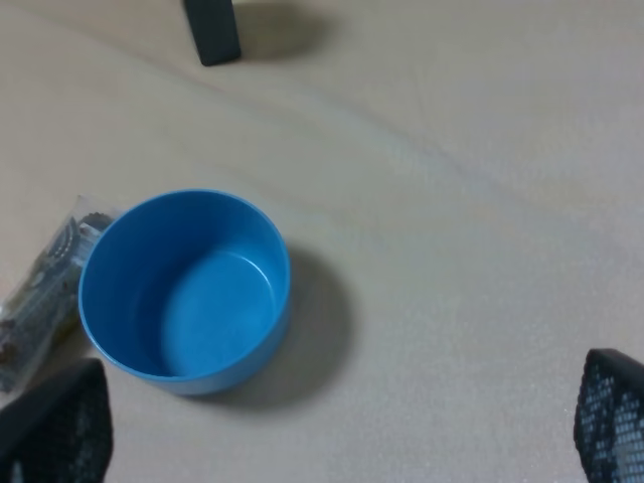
<question>What distance along the pointing axis separates the jaws from the bowl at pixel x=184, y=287? (in cm)</question>
<answer>25.3</answer>
<question>To center the gripper on the bowl, go left or right?</question>
<answer>left</answer>
